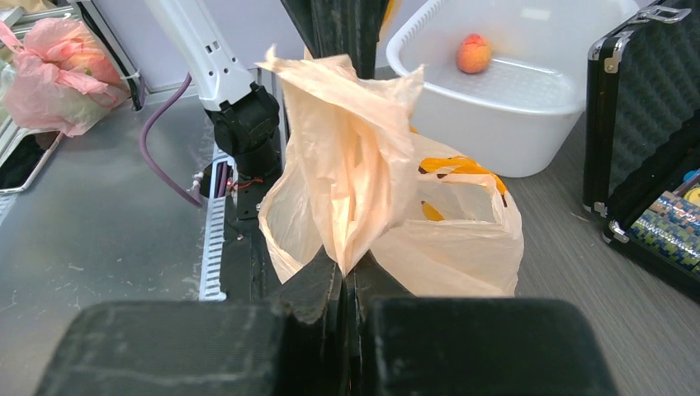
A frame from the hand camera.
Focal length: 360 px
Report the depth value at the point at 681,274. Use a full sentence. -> The point at 681,274 sits 37.8 cm from the camera.
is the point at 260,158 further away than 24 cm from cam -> yes
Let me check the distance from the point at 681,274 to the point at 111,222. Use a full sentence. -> The 3D distance between the point at 681,274 and the point at 111,222 comes to 74.0 cm.
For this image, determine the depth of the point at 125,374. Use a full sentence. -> From where the picture was taken, the point at 125,374 is about 3.0 cm away.
